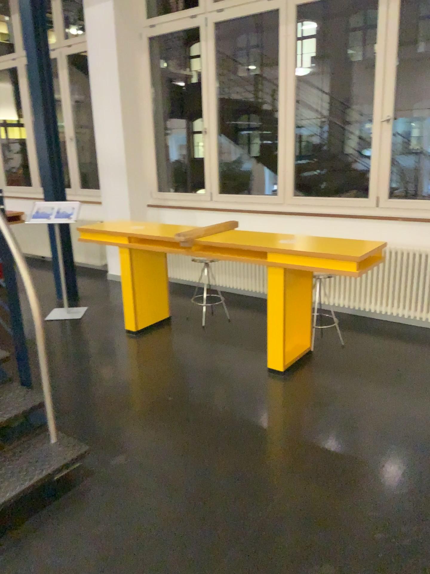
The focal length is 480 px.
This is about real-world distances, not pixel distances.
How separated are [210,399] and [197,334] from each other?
110cm

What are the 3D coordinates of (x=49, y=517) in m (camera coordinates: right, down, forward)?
(-0.70, 1.01, 2.03)

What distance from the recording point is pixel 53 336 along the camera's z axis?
4.02 meters

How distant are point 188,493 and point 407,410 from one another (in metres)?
1.39

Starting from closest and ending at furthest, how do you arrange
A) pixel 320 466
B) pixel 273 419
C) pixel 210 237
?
pixel 320 466
pixel 273 419
pixel 210 237

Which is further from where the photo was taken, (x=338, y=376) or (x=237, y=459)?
(x=338, y=376)

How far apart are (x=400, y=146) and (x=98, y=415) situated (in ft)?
10.3

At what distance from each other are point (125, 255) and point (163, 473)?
2164 mm

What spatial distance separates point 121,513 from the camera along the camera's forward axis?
80.4 inches

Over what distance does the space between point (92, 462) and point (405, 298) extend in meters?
2.88

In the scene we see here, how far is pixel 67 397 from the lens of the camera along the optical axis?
3.02m

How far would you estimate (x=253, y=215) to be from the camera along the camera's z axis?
188 inches

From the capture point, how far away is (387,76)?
152 inches

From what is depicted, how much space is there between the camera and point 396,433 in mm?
2535

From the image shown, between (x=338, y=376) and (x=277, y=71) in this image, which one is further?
(x=277, y=71)

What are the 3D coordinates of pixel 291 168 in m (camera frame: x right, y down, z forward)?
(0.74, -1.09, 4.61)

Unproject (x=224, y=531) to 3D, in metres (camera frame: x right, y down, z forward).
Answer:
(0.04, 1.02, 1.93)

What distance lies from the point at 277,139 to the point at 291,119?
0.22 meters

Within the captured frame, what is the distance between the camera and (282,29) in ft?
14.1

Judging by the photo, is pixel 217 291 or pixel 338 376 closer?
pixel 338 376

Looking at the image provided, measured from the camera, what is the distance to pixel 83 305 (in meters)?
4.90

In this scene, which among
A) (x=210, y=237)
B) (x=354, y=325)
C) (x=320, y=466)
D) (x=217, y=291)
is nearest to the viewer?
(x=320, y=466)

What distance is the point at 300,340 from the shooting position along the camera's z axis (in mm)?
3387
